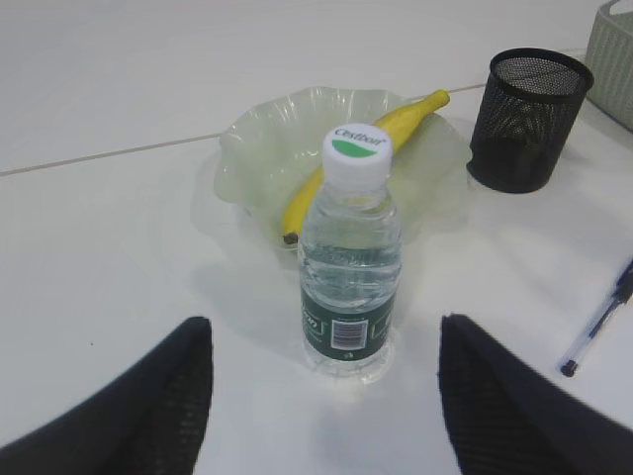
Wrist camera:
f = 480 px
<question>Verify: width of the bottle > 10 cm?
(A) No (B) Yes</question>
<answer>(A) No</answer>
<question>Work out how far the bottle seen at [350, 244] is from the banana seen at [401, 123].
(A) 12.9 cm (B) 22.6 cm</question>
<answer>(B) 22.6 cm</answer>
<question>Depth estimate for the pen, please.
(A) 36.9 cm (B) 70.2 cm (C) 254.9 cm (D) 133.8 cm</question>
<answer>(A) 36.9 cm</answer>
